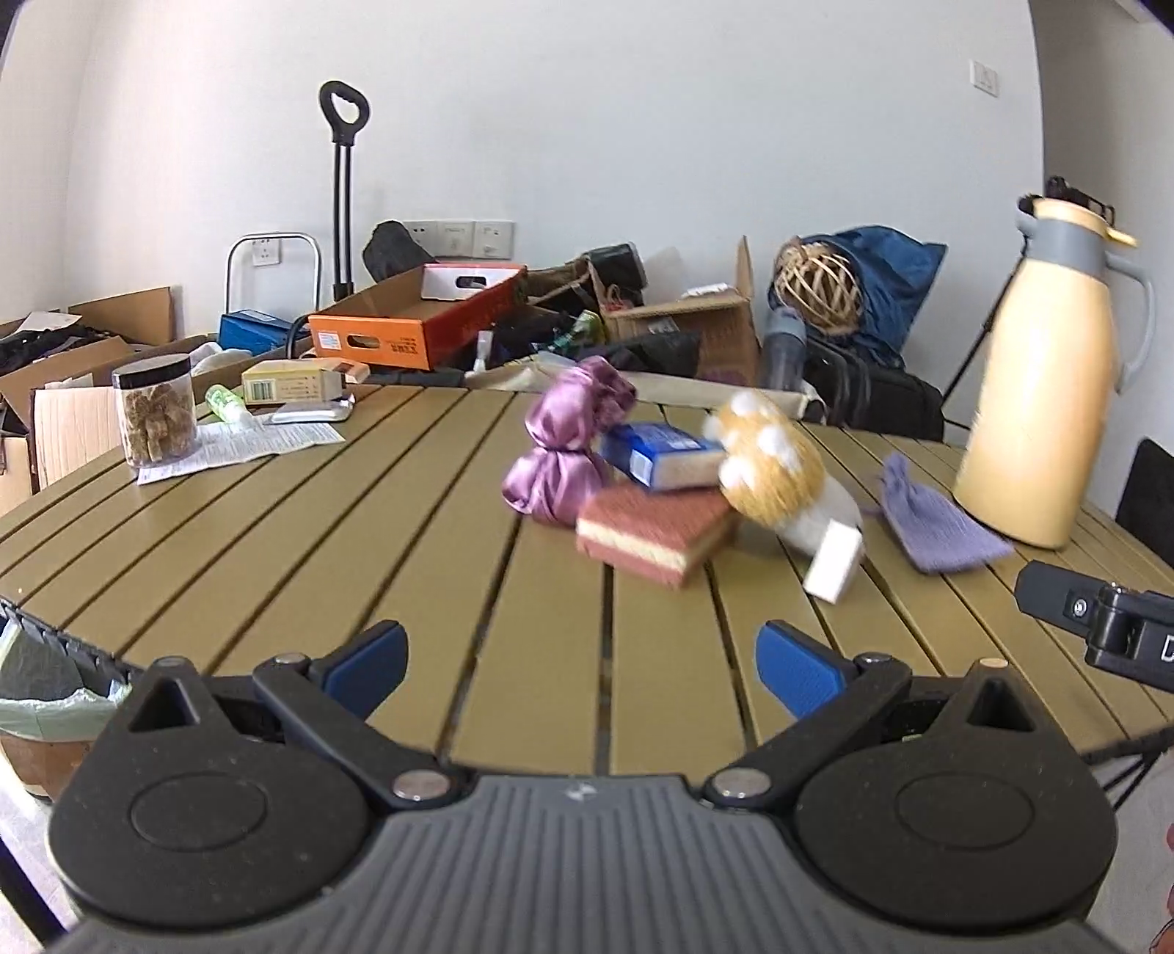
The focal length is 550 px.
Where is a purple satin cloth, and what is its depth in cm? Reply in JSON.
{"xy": [548, 485], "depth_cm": 34.8}
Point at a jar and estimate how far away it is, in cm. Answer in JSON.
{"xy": [152, 389], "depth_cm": 38.2}
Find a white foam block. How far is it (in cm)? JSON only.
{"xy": [841, 548], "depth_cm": 29.4}
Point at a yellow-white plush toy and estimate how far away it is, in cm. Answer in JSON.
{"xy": [776, 481], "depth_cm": 30.2}
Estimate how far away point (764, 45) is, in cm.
90.3
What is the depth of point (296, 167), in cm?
104.5
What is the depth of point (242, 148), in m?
1.010
